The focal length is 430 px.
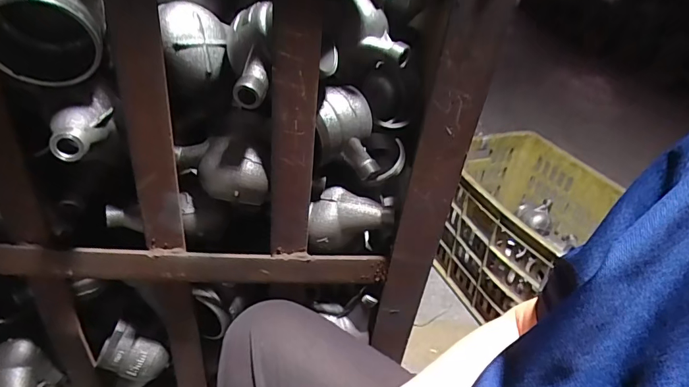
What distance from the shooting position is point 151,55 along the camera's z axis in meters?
0.343

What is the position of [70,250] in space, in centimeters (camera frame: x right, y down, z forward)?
(-28.3, 5.9, 44.5)

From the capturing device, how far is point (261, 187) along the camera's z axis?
0.424 metres

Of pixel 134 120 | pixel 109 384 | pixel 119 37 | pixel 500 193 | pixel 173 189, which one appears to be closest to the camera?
pixel 119 37

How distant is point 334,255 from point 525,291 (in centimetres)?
59.1

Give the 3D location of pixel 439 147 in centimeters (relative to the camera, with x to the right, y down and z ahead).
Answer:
(8.9, -4.3, 40.4)

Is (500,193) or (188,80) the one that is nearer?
(188,80)

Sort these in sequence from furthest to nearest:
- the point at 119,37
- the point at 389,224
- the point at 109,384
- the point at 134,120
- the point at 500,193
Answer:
the point at 500,193
the point at 109,384
the point at 389,224
the point at 134,120
the point at 119,37

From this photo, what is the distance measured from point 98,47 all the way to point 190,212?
17.8 cm

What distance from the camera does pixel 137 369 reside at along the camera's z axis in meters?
0.549

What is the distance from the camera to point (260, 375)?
0.414 m

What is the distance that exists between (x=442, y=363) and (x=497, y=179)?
1056mm

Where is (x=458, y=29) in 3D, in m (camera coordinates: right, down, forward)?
(0.091, -0.132, 0.346)

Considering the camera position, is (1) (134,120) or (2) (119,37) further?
(1) (134,120)

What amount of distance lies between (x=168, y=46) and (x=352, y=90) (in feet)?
0.597

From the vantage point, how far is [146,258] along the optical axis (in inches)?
18.00

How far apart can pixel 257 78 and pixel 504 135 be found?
3.314ft

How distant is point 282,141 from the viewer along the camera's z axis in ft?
1.313

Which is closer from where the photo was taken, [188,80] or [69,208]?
[188,80]

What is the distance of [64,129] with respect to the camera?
337 mm

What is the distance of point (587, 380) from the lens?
0.191m

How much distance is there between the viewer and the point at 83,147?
340mm

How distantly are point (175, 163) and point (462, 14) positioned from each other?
0.286 metres
